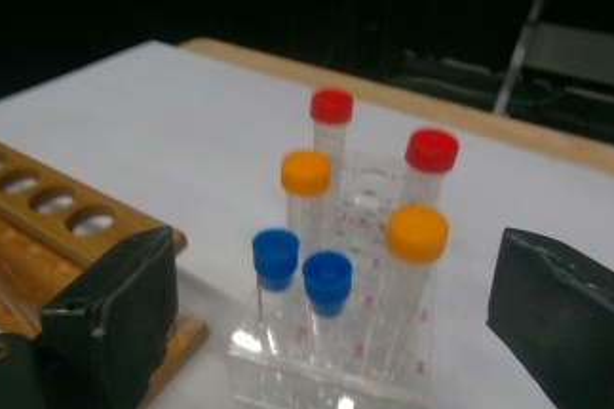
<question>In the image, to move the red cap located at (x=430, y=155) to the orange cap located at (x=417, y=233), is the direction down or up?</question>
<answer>Down</answer>
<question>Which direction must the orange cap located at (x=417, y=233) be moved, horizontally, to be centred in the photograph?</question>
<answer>Left</answer>
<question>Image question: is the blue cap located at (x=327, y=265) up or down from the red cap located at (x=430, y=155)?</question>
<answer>Down</answer>
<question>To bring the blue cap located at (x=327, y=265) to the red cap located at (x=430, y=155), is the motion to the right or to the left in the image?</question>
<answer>Right</answer>
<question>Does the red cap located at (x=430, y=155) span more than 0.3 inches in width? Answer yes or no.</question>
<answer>Yes</answer>
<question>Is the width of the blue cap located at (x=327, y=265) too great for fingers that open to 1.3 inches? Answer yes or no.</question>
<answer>No</answer>
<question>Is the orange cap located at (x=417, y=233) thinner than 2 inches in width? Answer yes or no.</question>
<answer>Yes</answer>
